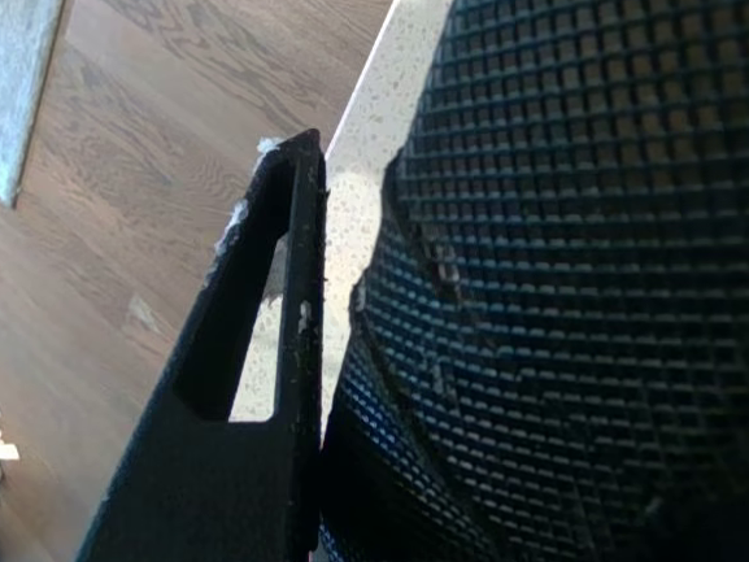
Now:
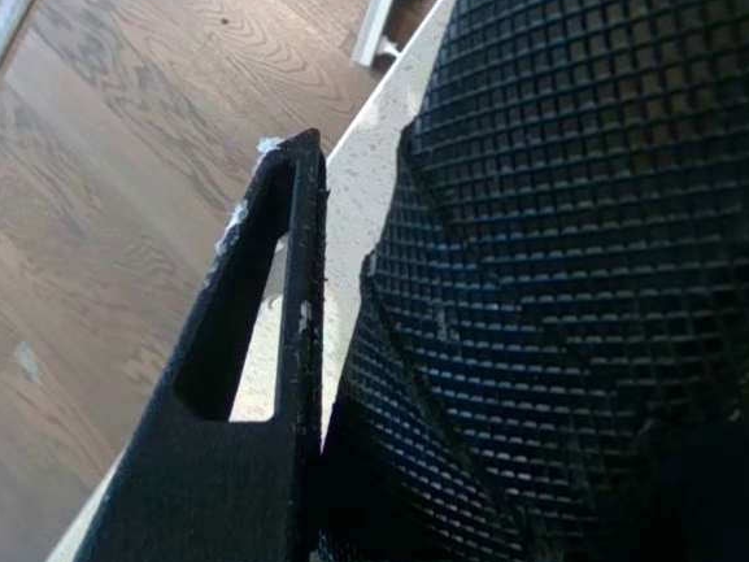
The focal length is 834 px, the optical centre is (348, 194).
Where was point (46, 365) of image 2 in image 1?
[160, 313]
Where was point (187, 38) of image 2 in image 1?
out of view
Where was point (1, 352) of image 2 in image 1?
[118, 307]
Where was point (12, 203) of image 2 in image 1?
[97, 162]
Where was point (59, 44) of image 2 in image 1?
out of view
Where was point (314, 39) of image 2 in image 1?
out of view
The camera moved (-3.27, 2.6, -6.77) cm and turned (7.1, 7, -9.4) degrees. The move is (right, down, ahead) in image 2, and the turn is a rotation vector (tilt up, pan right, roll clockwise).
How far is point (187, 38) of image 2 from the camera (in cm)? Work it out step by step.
Match in image 1: out of view, so can't triangulate
Estimated depth: about 161.4 cm
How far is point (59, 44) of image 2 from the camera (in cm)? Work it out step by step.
Match in image 1: out of view, so can't triangulate
Estimated depth: about 177.4 cm
